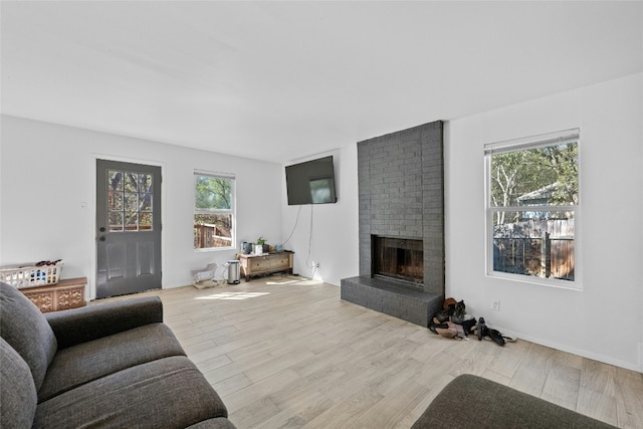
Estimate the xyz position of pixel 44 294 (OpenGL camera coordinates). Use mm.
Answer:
(-3164, -919, -3211)

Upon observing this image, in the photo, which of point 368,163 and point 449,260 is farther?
point 368,163

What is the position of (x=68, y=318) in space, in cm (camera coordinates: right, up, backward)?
(-153, -63, -170)

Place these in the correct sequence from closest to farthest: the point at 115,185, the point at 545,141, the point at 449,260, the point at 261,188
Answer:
the point at 545,141
the point at 449,260
the point at 115,185
the point at 261,188

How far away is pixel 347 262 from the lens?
4.64m

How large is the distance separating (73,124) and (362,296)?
4324mm

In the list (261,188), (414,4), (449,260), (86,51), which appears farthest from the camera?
(261,188)

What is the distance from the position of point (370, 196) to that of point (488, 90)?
2006mm

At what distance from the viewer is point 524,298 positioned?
2.75 metres

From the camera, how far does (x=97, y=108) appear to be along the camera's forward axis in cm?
300

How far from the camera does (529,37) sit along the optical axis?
179 cm

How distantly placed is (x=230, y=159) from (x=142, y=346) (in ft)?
13.5

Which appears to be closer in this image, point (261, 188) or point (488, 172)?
point (488, 172)

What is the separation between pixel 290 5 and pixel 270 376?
2440mm

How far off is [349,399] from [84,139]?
453 cm

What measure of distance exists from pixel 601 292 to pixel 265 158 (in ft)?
16.3

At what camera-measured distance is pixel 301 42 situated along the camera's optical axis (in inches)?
73.4

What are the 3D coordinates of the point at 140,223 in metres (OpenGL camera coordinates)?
(-2.78, -0.14, -4.30)

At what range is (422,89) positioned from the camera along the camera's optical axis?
253 cm

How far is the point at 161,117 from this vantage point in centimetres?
326

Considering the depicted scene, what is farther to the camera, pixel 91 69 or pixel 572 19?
pixel 91 69

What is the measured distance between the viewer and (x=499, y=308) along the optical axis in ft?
9.55

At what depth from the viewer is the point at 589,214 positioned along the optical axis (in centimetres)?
242
